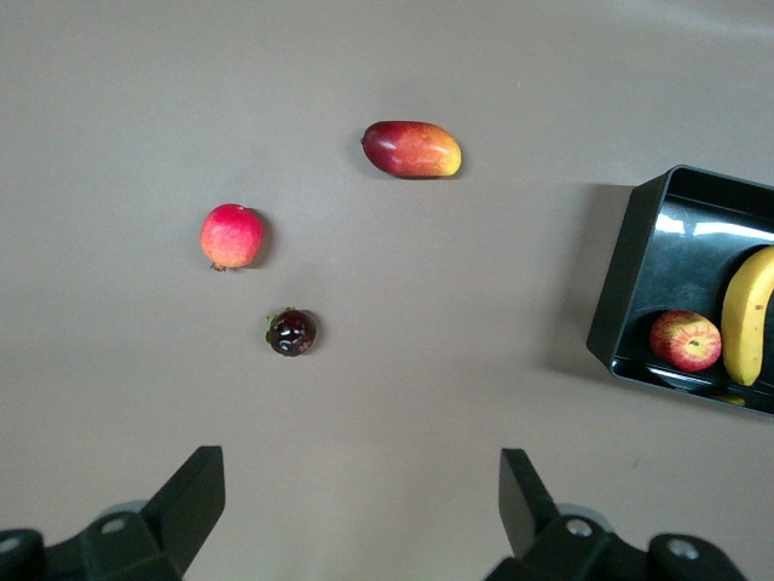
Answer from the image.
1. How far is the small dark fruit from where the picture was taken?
around 59.3cm
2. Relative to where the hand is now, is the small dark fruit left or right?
left
